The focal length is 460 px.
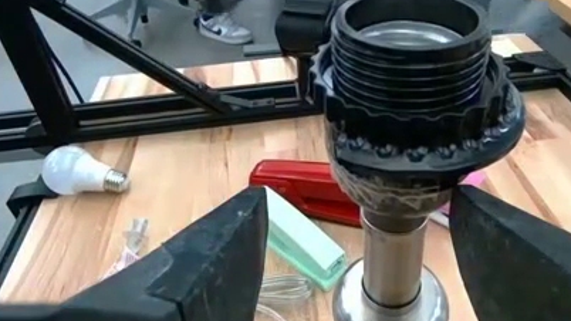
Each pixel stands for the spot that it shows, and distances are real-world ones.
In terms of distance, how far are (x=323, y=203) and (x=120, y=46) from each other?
12.31 inches

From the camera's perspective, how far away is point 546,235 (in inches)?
2.92

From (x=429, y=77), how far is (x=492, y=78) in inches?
0.77

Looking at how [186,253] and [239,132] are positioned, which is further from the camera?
[239,132]

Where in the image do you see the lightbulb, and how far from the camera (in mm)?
(80, 173), 544 mm

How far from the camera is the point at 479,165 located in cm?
8.8

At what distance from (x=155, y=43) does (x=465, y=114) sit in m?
2.439

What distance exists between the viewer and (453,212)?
0.104 metres

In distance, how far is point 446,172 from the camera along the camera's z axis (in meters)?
0.087

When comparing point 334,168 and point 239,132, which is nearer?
point 334,168

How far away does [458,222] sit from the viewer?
102mm

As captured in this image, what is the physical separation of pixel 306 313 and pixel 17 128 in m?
0.498

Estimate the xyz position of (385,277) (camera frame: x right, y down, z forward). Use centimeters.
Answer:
(3.0, 3.5, 13.9)

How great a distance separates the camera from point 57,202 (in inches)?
22.20

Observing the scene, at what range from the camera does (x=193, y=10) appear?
260.9 centimetres

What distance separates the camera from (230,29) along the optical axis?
92.61 inches

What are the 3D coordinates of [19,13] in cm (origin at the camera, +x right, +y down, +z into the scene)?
(-29.8, -16.6, 52.5)

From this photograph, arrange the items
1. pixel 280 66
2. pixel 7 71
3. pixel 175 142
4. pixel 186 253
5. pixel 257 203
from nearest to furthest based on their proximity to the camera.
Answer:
pixel 186 253
pixel 257 203
pixel 175 142
pixel 280 66
pixel 7 71
